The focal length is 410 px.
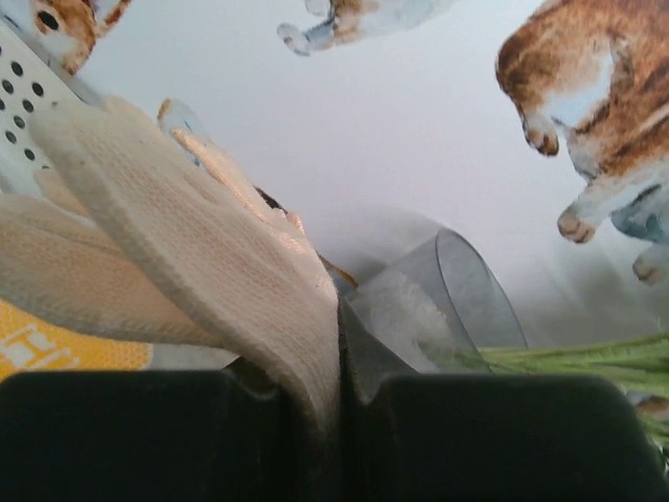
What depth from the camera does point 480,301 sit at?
0.459 m

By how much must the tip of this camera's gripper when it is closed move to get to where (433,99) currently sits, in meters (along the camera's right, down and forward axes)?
(0.092, -0.151, 0.201)

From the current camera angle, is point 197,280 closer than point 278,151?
Yes

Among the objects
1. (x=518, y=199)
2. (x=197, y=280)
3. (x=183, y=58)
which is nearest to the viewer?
(x=197, y=280)

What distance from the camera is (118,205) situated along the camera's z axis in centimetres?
8.7

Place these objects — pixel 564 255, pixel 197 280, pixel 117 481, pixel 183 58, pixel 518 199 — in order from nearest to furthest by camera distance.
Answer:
pixel 117 481, pixel 197 280, pixel 183 58, pixel 518 199, pixel 564 255

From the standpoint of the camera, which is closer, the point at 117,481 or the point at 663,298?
the point at 117,481

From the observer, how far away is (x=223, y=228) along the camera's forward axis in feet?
0.339

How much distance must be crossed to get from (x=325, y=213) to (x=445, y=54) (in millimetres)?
190

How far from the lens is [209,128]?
1.314ft

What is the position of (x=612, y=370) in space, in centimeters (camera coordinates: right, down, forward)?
(25.2, 10.2, 35.8)

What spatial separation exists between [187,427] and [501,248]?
447 mm

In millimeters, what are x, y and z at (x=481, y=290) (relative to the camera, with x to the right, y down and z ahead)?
(172, 39, 454)

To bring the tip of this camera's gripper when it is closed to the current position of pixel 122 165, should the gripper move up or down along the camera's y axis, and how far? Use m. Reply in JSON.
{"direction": "up", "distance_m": 0.039}

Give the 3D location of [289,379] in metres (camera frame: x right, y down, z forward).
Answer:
(-0.007, 0.023, 0.076)

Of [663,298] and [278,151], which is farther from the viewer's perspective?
[663,298]

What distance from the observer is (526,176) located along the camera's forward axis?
1.243 ft

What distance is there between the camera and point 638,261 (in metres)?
0.416

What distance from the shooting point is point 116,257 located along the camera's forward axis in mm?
102

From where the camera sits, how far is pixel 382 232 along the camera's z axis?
44.5cm

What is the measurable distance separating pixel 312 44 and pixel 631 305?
43.7 centimetres

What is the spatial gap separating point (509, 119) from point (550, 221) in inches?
4.63

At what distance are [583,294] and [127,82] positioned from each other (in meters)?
0.523

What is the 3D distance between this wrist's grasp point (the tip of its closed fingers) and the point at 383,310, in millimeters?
231

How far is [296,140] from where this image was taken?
39.4 centimetres

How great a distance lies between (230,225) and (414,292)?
0.887 feet

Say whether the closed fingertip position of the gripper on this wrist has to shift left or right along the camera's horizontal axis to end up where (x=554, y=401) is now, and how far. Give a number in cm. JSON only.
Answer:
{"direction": "right", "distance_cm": 1.9}
